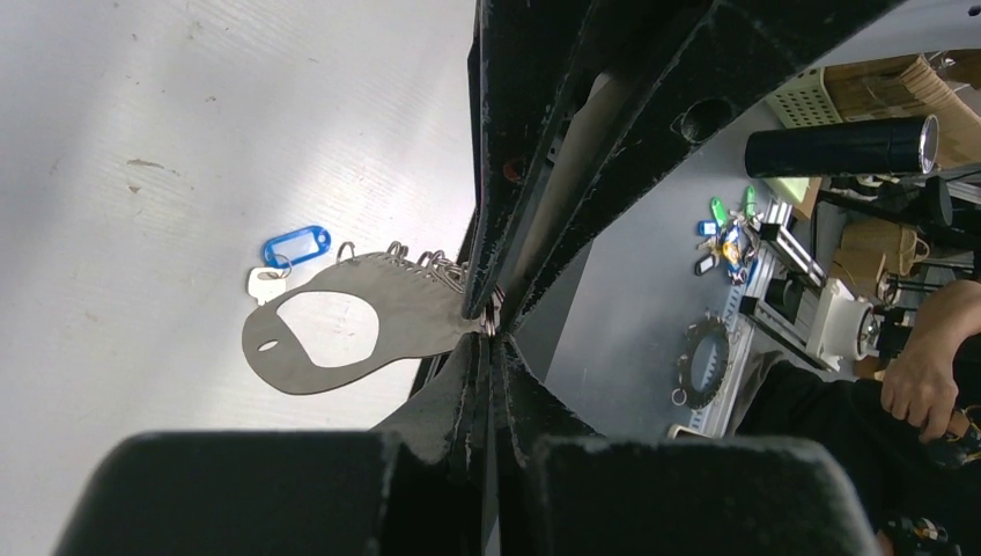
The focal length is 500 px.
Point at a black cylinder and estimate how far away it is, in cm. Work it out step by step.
Pixel: (877, 145)
Edge pixels: (840, 124), (844, 175)
Size in pixels = √((844 - 840)² + (175 - 124)²) = 51 px
Actual size ≈ 6.8 cm
Depth = focal length × actual size / size in pixels = 500 × 6.8 / 51 = 66.7 cm
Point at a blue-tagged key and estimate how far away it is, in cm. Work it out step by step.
Pixel: (297, 246)
Edge pixels: (264, 258), (330, 236)
Size in pixels = √((330 - 264)² + (258 - 236)²) = 70 px
Actual size ≈ 4.8 cm
Depth = focal length × actual size / size in pixels = 500 × 4.8 / 70 = 34.3 cm
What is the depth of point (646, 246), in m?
0.623
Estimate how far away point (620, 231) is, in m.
0.589
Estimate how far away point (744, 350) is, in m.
0.825
